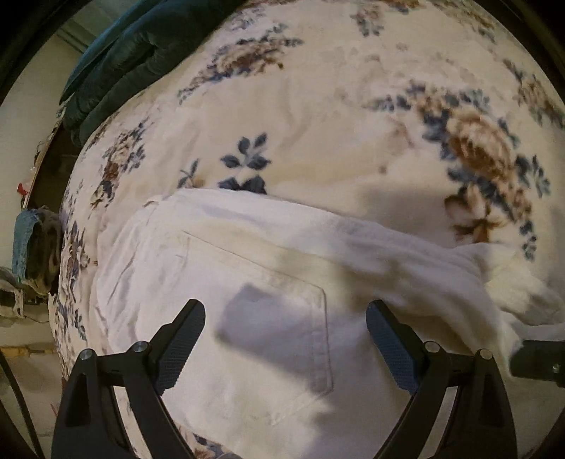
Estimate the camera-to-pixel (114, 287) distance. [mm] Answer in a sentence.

Pixel (114, 287) appears at a camera distance of 158 millimetres.

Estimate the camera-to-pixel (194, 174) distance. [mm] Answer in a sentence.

Pixel (194, 174) appears at a camera distance of 213 millimetres.

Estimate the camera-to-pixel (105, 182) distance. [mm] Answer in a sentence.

Pixel (105, 182) appears at a camera distance of 305 millimetres.

